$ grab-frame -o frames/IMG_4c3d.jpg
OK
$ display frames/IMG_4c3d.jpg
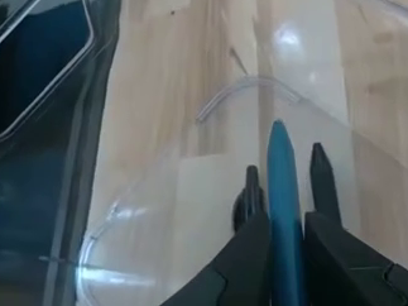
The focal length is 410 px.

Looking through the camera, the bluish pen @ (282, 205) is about 10.3 centimetres away.
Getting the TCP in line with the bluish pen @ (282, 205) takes 0.2 centimetres left and 0.8 centimetres up.
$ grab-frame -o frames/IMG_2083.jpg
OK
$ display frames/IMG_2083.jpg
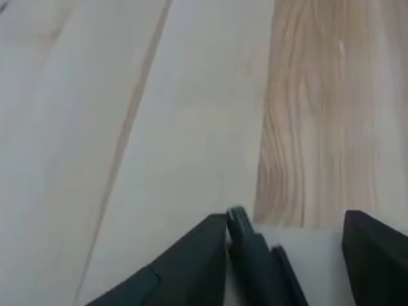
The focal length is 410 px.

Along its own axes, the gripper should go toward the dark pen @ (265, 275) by 0.6 centimetres left and 0.7 centimetres down.
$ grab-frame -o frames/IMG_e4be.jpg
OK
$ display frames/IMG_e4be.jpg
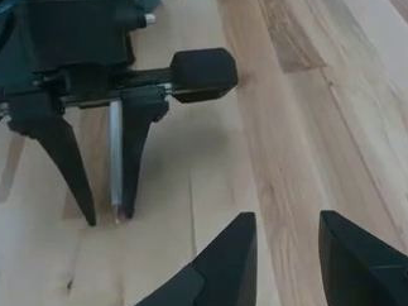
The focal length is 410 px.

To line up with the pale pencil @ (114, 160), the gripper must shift left.
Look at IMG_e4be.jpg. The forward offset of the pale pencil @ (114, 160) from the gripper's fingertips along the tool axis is 15.8 centimetres.
